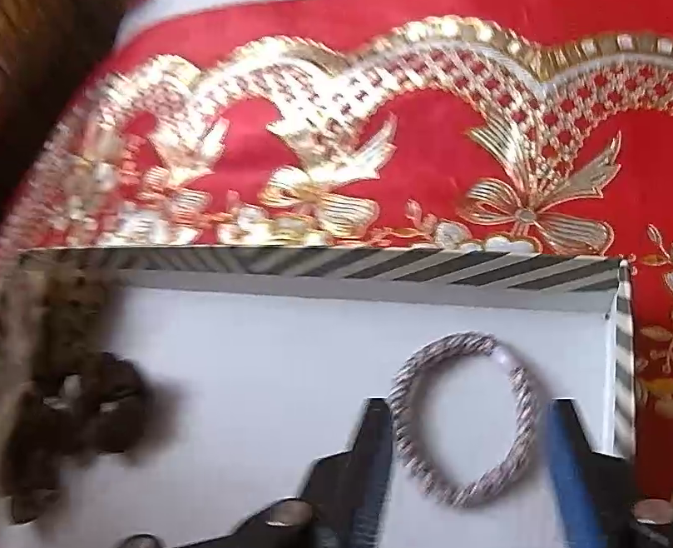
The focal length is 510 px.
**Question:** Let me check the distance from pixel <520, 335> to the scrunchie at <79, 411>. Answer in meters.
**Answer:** 0.20 meters

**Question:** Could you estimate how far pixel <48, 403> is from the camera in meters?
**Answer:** 0.23 meters

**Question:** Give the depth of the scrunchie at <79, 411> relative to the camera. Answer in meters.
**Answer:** 0.22 meters

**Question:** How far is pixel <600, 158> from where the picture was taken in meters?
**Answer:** 0.20 meters

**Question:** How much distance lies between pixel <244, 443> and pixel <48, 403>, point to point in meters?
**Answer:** 0.11 meters

